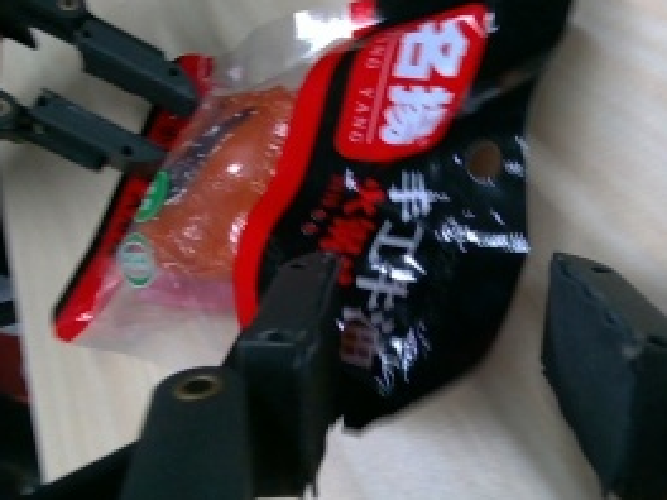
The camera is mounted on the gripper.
Depth reading at the surface at x=450, y=428? Roughly is fine.

About 5 inches from the camera.

Estimate depth: the surface at x=425, y=112. Roughly is fine.

That's 5 inches.

what depth is the surface at x=625, y=228 at
Roughly is fine.

Looks like 4 inches.

Of the surface at x=408, y=498 and the surface at x=256, y=77, which sits deeper in the scene?

The surface at x=256, y=77, by depth.

What's the length of the vector from the surface at x=625, y=228 to the surface at x=425, y=112? Roughly is fine.

Close to 2 inches.

